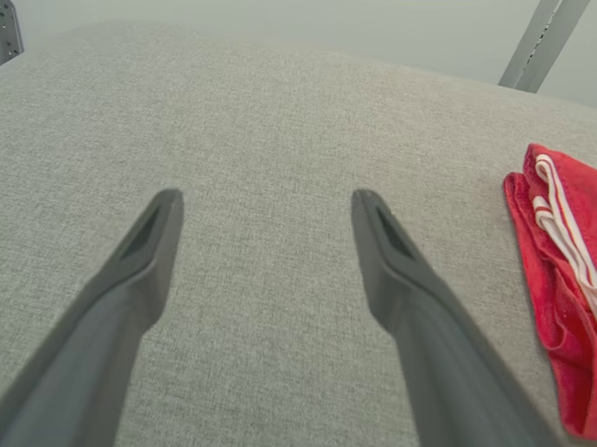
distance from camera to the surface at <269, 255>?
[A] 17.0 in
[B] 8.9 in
[B] 8.9 in

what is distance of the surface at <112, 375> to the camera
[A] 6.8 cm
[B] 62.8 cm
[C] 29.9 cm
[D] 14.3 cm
[A] 6.8 cm

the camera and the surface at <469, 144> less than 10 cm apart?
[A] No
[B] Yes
[A] No

